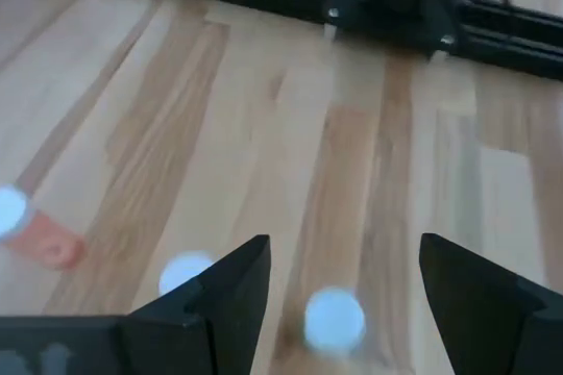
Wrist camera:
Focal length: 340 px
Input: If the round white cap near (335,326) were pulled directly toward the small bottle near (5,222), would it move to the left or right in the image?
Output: left
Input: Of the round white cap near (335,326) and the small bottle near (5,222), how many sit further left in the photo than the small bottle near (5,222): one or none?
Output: none
